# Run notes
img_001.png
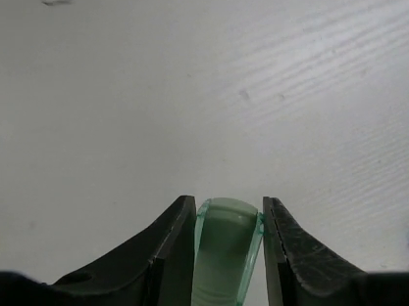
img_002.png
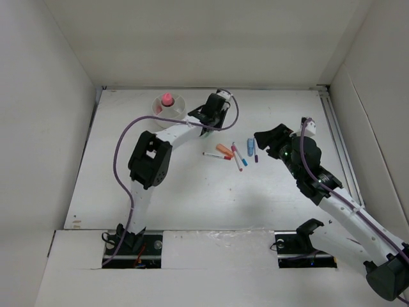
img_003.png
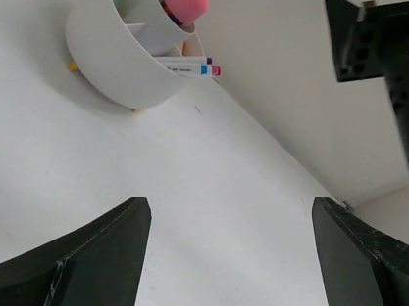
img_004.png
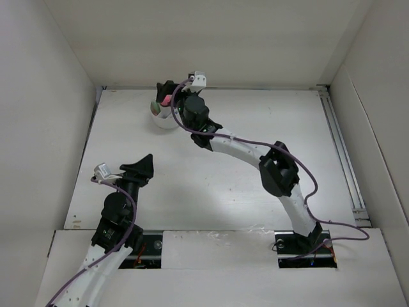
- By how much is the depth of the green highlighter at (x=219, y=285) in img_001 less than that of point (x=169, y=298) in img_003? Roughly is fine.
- 0.24 meters
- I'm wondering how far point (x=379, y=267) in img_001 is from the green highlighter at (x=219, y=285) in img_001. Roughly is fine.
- roughly 0.11 meters
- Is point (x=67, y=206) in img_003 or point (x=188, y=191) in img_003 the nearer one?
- point (x=67, y=206) in img_003
